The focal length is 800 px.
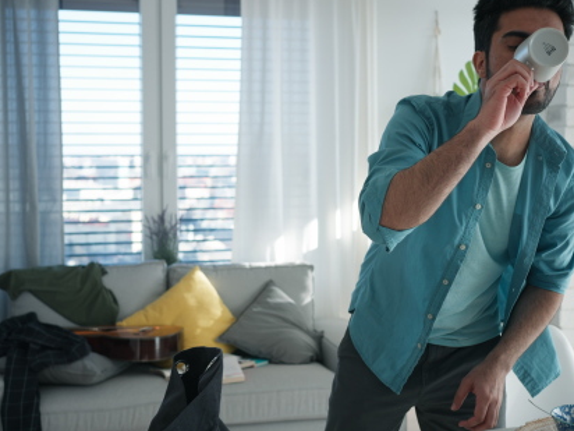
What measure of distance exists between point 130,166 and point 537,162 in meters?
2.92

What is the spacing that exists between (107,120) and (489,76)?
2.95 metres

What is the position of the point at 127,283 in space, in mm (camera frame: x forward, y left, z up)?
(3745, 740, -317)

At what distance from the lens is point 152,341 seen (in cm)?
328

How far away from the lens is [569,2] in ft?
5.04

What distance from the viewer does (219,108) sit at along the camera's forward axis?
4313 millimetres

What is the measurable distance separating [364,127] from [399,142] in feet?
9.94

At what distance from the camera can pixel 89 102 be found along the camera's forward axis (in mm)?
4136

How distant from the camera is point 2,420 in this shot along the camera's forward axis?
2.96 meters

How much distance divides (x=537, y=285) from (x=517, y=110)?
0.54m

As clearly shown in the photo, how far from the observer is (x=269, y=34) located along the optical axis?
425 cm

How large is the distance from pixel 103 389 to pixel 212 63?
6.28 feet

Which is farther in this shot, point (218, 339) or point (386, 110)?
point (386, 110)

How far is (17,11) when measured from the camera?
12.9ft

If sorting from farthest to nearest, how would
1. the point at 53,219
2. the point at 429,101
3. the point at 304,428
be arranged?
1. the point at 53,219
2. the point at 304,428
3. the point at 429,101

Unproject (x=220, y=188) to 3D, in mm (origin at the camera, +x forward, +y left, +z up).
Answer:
(4325, 356, 143)

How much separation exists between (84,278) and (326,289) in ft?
4.49

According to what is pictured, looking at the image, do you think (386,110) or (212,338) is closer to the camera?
(212,338)

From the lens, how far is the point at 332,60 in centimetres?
435

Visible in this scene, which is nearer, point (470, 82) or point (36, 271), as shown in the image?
point (36, 271)

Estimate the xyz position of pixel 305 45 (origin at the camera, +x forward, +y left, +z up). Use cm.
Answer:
(433, -10, 92)

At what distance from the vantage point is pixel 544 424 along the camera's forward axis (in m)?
1.42

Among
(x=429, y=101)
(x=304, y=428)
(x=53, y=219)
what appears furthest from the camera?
(x=53, y=219)
